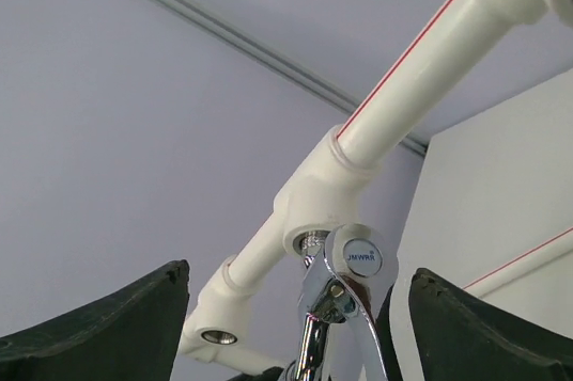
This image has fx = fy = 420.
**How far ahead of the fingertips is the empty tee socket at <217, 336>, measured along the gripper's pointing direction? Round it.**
~6 cm

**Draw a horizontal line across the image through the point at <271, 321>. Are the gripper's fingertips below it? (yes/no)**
No

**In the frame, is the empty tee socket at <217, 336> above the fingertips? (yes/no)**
No

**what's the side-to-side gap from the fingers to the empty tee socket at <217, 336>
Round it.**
6 cm left

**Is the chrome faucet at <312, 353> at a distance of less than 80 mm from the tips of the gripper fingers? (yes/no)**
Yes

